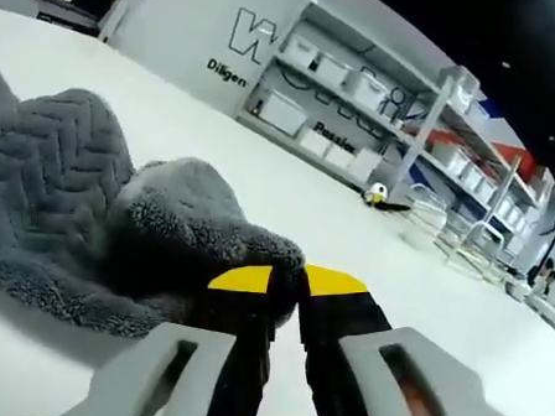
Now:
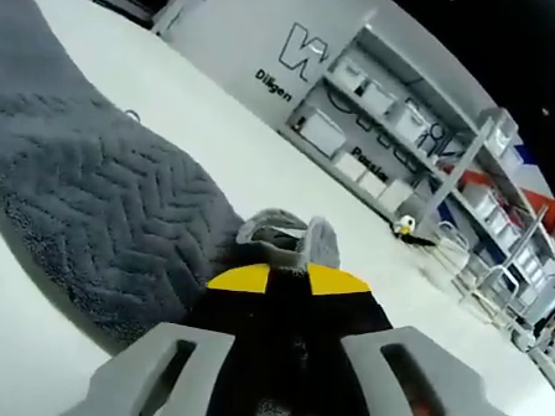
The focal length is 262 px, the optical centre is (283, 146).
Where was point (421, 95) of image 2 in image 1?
[376, 63]
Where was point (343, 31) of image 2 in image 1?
[290, 9]
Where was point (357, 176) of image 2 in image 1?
[323, 151]
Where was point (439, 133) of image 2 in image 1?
[400, 97]
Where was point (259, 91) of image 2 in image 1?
[212, 80]
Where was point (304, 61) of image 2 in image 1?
[254, 44]
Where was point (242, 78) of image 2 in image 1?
[193, 71]
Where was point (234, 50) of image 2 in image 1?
[183, 43]
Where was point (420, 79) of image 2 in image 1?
[373, 47]
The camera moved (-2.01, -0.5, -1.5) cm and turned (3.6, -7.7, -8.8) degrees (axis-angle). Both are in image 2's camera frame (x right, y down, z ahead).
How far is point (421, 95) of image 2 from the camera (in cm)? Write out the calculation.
Same point in image 1: (376, 63)
Lens distortion: too large to triangulate
Estimated depth ≈ 239.9 cm
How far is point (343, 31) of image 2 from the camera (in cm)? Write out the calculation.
Same point in image 1: (290, 9)
Lens distortion: too large to triangulate
Estimated depth ≈ 255.8 cm
